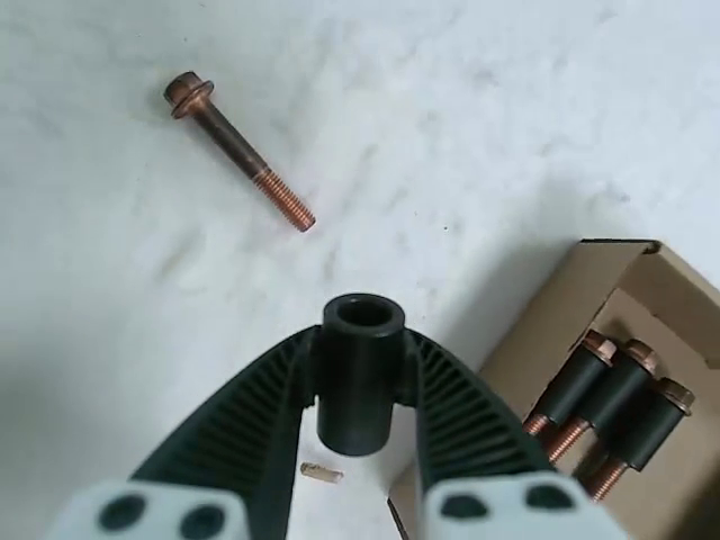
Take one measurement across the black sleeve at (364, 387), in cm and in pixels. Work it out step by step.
True size ≈ 4.2 cm
Endpoints: (364, 294), (364, 455)
Apparent size = 455 − 294 = 161 px
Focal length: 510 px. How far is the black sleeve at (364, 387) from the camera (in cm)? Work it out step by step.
Distance = focal length × true size ÷ apparent size = 510 × 4.2 ÷ 161 = 13.3 cm
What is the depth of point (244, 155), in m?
0.196
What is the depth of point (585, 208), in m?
0.240
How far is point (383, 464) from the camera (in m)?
0.230
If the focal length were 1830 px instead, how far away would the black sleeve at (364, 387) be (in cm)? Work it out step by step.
Distance = focal length × true size ÷ apparent size = 1830 × 4.2 ÷ 161 = 47.7 cm
